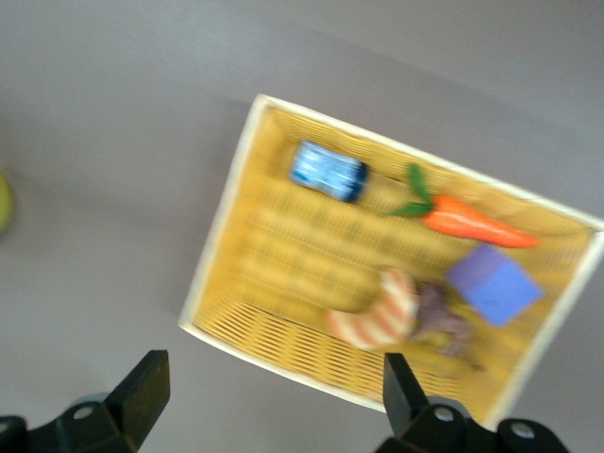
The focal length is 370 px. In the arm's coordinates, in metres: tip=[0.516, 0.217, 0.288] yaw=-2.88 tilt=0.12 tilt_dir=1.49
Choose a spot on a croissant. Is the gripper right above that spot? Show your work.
Croissant: pixel (377, 311)
Spot straight below the gripper: (302, 224)
Gap right in the picture: about 0.091 m
Gap up in the picture: about -0.104 m
Picture right, in the arm's axes = (cos(yaw), sin(yaw)) = (cos(-2.88), sin(-2.88)) = (-0.966, -0.259)
Picture up, in the arm's axes = (-sin(yaw), cos(yaw)) = (0.259, -0.966)
Move = gap right * picture right + gap up * picture up = 0.091 * (-0.966, -0.259) + (-0.104) * (0.259, -0.966) = (-0.115, 0.077) m
Goal = tip + move = (0.516, 0.217) + (-0.115, 0.077) = (0.401, 0.294) m
Length of the move = sqrt((-0.115)^2 + 0.077^2) = 0.138 m
Lined up (within 0.02 m)? 0.138 >= 0.02, so no
